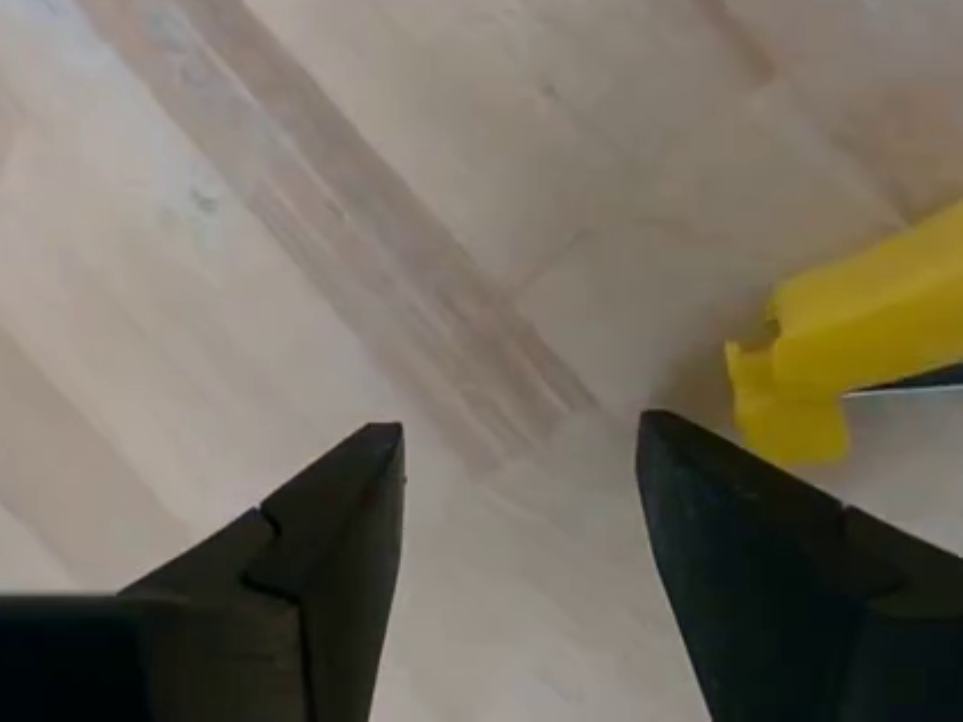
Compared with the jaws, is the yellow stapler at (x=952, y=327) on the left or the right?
Right.

